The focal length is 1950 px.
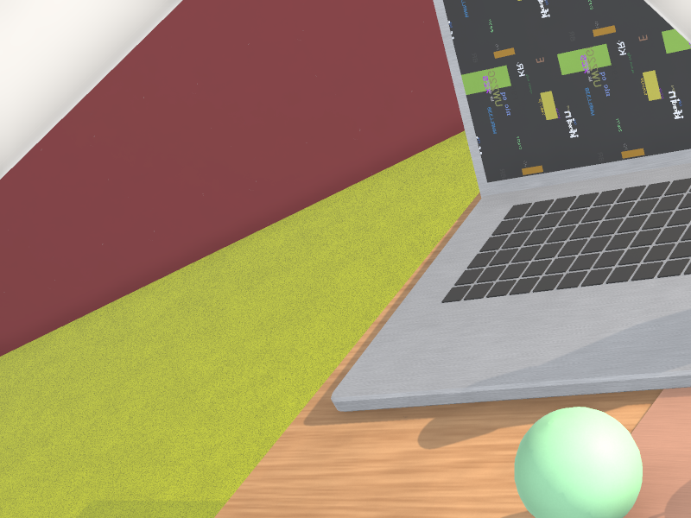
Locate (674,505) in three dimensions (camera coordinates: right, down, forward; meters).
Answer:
(0.170, 0.128, 1.012)

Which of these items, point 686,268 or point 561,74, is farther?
point 561,74

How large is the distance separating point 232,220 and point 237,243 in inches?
1.90

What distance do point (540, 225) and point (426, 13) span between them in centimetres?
244.2

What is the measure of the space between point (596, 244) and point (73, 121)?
2.659 metres

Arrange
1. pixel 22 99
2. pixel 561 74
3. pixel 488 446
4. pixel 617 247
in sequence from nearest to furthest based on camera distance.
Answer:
pixel 22 99
pixel 488 446
pixel 617 247
pixel 561 74

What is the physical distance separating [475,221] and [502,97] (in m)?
0.090

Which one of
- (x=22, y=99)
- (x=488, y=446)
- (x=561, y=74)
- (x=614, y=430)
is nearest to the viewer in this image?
(x=22, y=99)

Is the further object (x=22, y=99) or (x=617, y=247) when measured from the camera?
(x=617, y=247)

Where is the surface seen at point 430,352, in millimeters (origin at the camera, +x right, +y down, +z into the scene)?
(55, 60, 1257)

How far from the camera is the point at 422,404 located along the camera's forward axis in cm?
122.5

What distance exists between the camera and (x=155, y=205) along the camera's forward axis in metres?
3.900

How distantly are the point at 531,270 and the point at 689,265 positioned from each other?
0.425 feet

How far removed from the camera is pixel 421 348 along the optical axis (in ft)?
4.160

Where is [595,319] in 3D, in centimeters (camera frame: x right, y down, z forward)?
(15.2, 3.7, 118.8)

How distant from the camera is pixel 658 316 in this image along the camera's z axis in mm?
1155

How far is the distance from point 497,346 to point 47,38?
520 mm

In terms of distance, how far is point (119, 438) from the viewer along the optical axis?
3.438 meters

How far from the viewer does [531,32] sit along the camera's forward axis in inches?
53.30

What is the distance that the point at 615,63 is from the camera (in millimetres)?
1317

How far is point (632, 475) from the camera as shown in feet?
3.274

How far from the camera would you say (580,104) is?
1.343 meters

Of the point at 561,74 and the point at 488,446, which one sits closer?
the point at 488,446
